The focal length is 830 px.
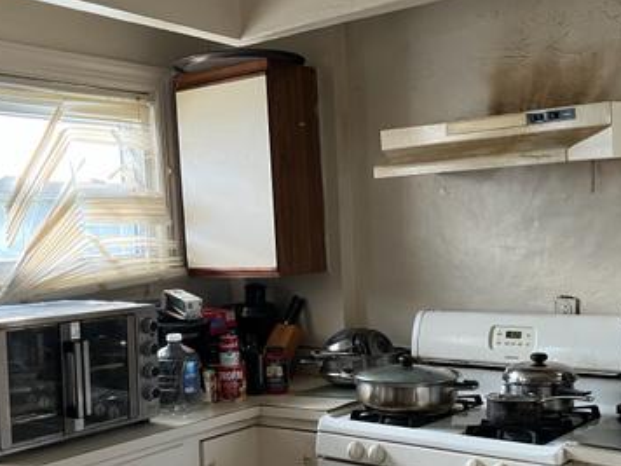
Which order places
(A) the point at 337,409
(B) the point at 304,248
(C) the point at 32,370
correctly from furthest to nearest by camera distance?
(B) the point at 304,248 > (A) the point at 337,409 > (C) the point at 32,370

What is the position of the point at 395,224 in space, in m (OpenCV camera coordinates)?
(0.32, -0.03, 3.17)

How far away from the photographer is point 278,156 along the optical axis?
9.86 feet

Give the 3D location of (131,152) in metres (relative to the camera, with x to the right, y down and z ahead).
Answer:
(-0.67, -0.30, 3.14)

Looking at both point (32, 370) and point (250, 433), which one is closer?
point (32, 370)

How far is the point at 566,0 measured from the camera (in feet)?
8.86

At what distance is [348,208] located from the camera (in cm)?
321

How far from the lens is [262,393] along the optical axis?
2.89 metres

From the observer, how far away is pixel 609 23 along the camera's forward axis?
2609 millimetres

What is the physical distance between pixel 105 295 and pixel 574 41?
1815 millimetres

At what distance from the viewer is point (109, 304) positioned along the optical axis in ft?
7.99

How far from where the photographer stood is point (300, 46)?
330 cm

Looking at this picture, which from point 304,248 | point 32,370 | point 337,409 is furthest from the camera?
point 304,248

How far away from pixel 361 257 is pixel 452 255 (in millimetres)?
398

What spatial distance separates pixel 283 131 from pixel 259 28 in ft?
1.69

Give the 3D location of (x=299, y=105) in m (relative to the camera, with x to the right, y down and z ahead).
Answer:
(-0.04, -0.47, 3.11)

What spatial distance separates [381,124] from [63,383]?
5.12ft

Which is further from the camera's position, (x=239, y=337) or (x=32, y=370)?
(x=239, y=337)

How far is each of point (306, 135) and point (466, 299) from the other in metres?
0.85

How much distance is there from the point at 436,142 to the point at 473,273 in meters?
0.51

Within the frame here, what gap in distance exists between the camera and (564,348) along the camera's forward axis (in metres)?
2.57

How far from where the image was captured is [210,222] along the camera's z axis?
315cm

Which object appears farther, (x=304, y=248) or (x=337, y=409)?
(x=304, y=248)
